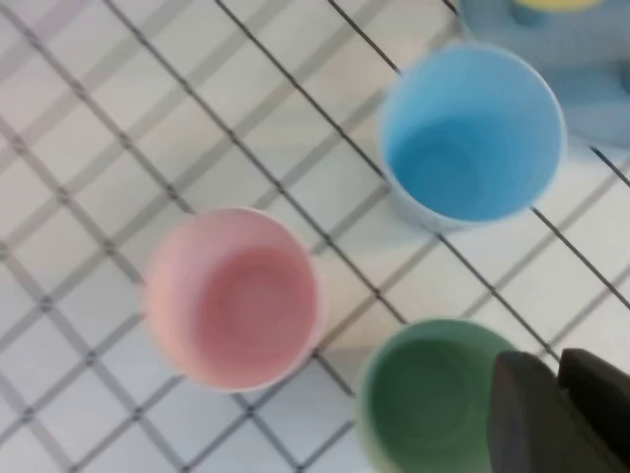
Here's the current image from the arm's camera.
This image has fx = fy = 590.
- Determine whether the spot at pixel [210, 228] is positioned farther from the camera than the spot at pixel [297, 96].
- no
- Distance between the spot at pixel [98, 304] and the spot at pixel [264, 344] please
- 10.2 cm
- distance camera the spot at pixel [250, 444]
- 33.1 cm
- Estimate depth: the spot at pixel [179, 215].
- 35.4 cm
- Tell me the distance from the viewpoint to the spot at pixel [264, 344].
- 32.7 cm
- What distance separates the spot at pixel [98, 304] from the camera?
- 34.8 cm
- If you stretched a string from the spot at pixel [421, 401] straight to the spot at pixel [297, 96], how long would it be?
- 19.2 cm
